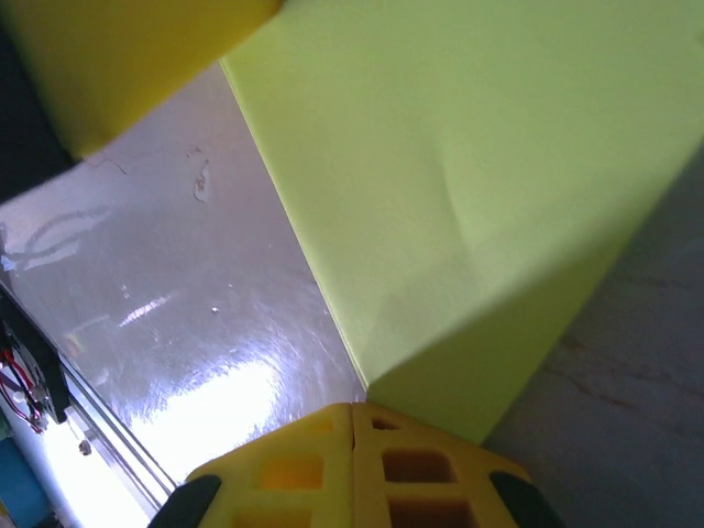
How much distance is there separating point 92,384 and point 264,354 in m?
0.182

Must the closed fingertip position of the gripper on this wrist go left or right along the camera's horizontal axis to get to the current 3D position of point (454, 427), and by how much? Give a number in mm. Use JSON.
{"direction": "right", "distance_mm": 18}

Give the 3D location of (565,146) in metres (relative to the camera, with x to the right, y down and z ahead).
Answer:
(0.025, -0.014, 0.050)

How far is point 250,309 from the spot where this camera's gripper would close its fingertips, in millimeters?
37

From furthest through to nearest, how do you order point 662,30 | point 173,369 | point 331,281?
1. point 173,369
2. point 331,281
3. point 662,30

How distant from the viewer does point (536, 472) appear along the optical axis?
69mm

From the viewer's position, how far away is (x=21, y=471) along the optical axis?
655mm

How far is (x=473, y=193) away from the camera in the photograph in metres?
0.059

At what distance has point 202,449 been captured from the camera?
163 millimetres

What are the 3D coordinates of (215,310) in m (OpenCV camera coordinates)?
(-0.036, 0.012, 0.118)

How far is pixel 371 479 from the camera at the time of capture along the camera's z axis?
6.2 cm

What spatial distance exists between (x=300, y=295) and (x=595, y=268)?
0.184 ft

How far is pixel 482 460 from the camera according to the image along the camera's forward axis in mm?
66

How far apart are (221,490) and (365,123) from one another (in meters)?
0.057

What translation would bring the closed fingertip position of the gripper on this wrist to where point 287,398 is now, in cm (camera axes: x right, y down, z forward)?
(-1.7, -0.1, 1.7)

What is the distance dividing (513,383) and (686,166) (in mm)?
37

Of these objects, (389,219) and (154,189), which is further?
(154,189)

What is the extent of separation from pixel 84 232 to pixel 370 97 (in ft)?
0.466

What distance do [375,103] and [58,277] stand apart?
203 millimetres

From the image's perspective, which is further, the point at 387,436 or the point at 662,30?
the point at 387,436

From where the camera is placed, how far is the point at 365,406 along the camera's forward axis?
0.286 ft

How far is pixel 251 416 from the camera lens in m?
0.127

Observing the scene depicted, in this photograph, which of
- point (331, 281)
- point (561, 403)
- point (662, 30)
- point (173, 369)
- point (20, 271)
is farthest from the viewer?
point (20, 271)

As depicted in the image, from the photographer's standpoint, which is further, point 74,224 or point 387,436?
point 74,224

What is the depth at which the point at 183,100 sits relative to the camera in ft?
0.304

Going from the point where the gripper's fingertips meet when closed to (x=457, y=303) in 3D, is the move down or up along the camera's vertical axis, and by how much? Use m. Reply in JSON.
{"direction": "up", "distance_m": 0.029}

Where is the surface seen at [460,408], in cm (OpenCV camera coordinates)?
(2.0, 2.5, 7.4)
